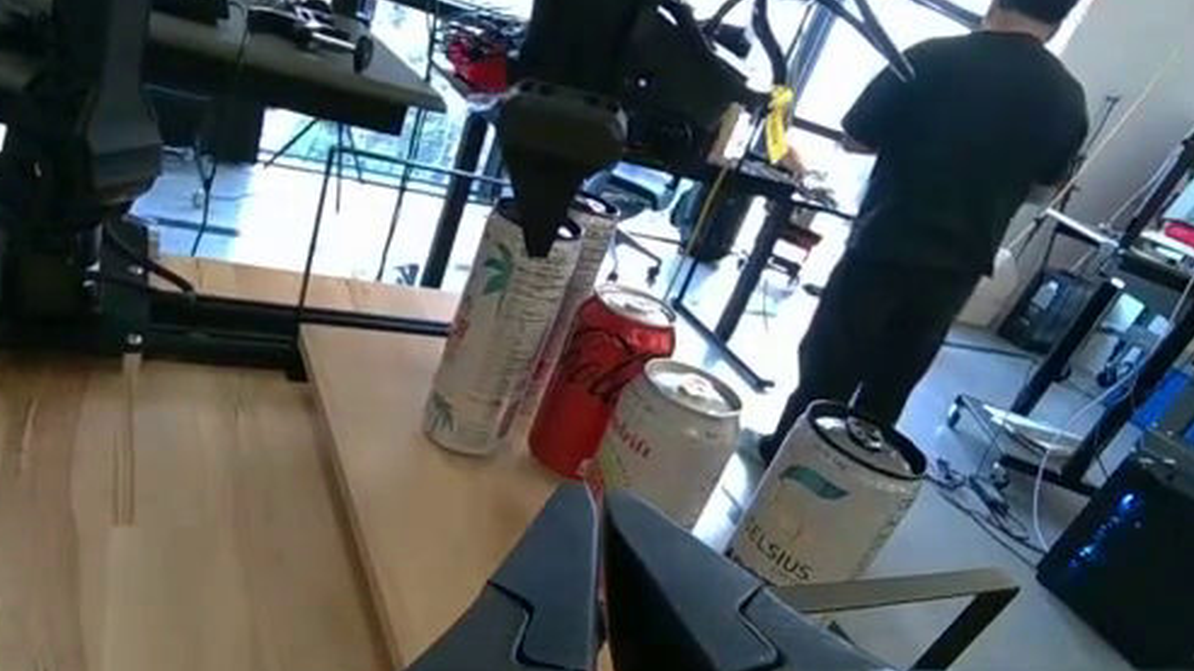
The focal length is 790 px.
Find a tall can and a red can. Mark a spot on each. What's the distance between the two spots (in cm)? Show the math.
Tall can: at (512, 296), depth: about 45.8 cm
Red can: at (626, 323), depth: about 46.6 cm
Gap in the image plane: about 6.9 cm
Depth gap = 46.6 - 45.8 = 0.8 cm
Distance = sqrt(gap in the image plane^2 + depth gap^2) = sqrt(6.9^2 + 0.8^2) = 6.9 cm
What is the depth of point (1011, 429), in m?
3.161
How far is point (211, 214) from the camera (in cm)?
289.8
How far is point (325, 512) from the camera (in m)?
0.485
